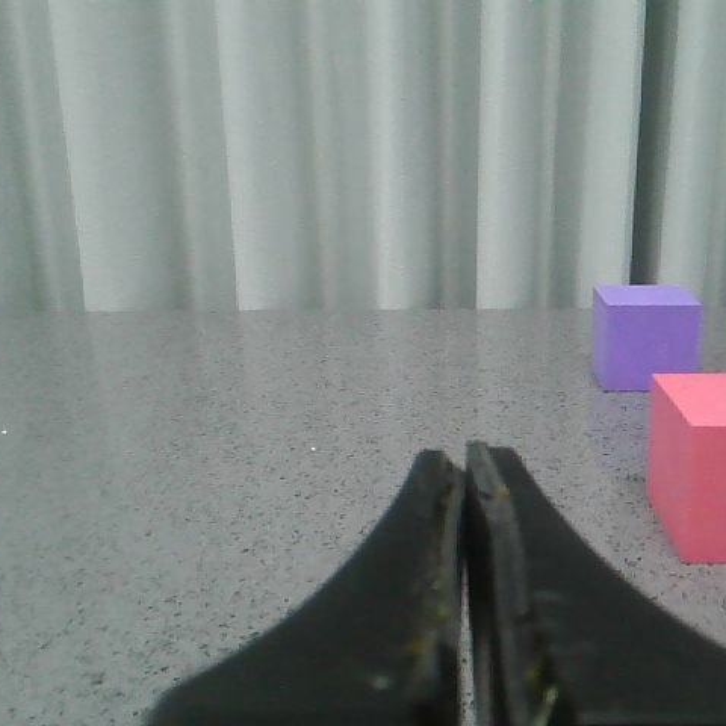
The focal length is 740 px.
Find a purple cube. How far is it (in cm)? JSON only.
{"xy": [648, 325], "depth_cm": 48.2}
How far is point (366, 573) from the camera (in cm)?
8.1
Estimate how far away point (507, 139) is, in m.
0.683
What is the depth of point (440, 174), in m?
0.722
